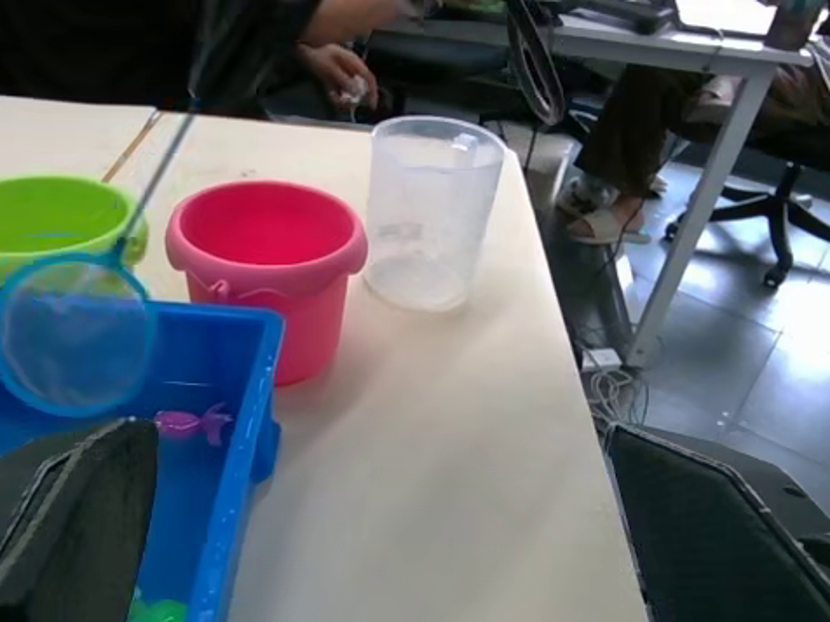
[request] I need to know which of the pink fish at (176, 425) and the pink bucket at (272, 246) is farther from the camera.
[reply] The pink bucket.
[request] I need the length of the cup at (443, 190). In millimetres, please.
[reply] 139 mm.
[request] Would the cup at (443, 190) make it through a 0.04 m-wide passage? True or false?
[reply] False.
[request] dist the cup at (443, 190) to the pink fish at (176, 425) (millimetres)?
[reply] 223 mm.
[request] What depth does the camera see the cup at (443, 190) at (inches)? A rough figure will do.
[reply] 17 in.
